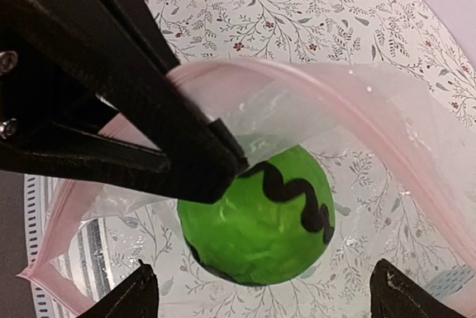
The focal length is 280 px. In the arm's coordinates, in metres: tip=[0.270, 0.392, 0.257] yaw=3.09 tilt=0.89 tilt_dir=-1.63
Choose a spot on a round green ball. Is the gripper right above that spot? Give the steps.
Round green ball: at (257, 215)
Where the gripper would land: (263, 276)
Error right in the picture: about -0.002 m
Error up in the picture: about 0.026 m
Picture right, in the arm's axes = (cos(yaw), sin(yaw)) = (cos(3.09), sin(3.09)) = (-0.999, 0.052)
Picture up, in the arm's axes = (-sin(yaw), cos(yaw)) = (-0.052, -0.999)
Move = error right * picture right + error up * picture up = -0.002 * (-0.999, 0.052) + 0.026 * (-0.052, -0.999) = (0.001, -0.026) m
Target = tip + move = (0.270, 0.392) + (0.001, -0.026) = (0.271, 0.366) m
Distance to move = sqrt(0.001^2 + (-0.026)^2) = 0.026 m
Lined up (within 0.02 m)? 0.026 >= 0.02, so no
